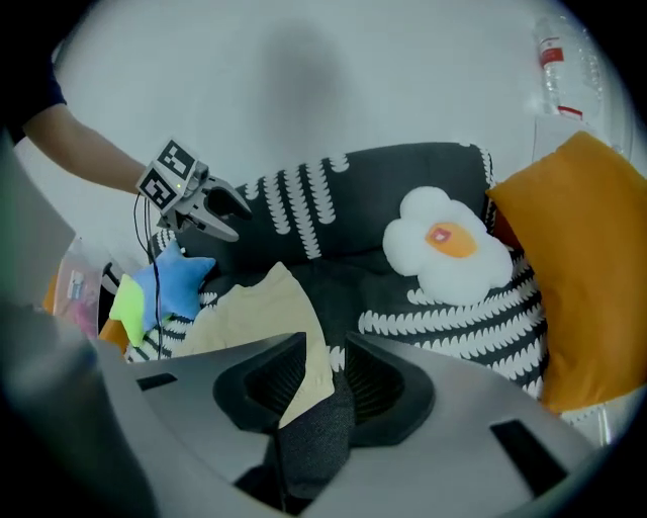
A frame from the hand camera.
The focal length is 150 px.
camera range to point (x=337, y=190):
38.4 cm
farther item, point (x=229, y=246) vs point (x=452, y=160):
point (x=229, y=246)
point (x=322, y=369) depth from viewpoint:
23.3 cm
